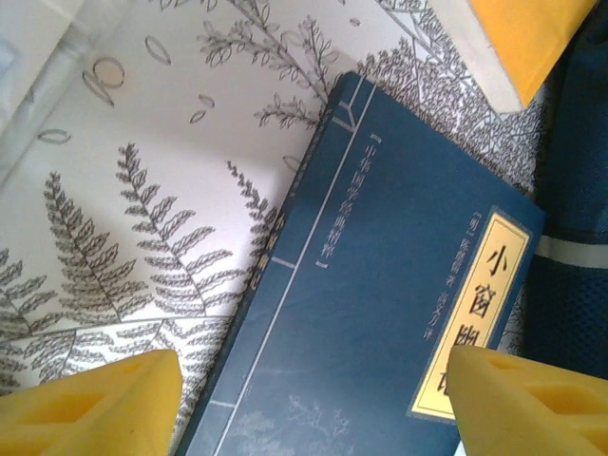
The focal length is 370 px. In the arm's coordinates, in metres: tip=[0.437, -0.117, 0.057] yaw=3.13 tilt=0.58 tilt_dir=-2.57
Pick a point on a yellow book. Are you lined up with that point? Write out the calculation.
Yellow book: at (523, 38)
Where the gripper would land: (269, 323)
Gap right in the image ≈ 0.108 m
Gap up in the image ≈ 0.100 m
Image right, in the arm's axes = (cos(yaw), sin(yaw)) = (cos(3.13), sin(3.13)) = (-1.000, 0.012)
Image up, in the arm's axes = (-sin(yaw), cos(yaw)) = (-0.012, -1.000)
Move = gap right × image right + gap up × image up = 0.108 × (-1.000, 0.012) + 0.100 × (-0.012, -1.000) = (-0.109, -0.099) m
New position = tip + move = (0.437, -0.117) + (-0.109, -0.099) = (0.328, -0.216) m
Length of the move = √((-0.109)² + (-0.099)²) = 0.147 m
Lined up (within 0.02 m)? 0.147 ≥ 0.02, so no
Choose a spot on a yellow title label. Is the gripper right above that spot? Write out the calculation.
Yellow title label: at (477, 306)
Where the gripper would land: (269, 323)
Gap right in the image ≈ 0.097 m
Gap up in the image ≈ -0.011 m (as if seen from straight overhead; perspective puts the point's pixel above the landing spot)
Image right, in the arm's axes = (cos(yaw), sin(yaw)) = (cos(3.13), sin(3.13)) = (-1.000, 0.012)
Image up, in the arm's axes = (-sin(yaw), cos(yaw)) = (-0.012, -1.000)
Move = gap right × image right + gap up × image up = 0.097 × (-1.000, 0.012) + (-0.011) × (-0.012, -1.000) = (-0.097, 0.012) m
New position = tip + move = (0.437, -0.117) + (-0.097, 0.012) = (0.340, -0.105) m
Length of the move = √((-0.097)² + 0.012²) = 0.098 m
Lined up (within 0.02 m)? 0.098 ≥ 0.02, so no
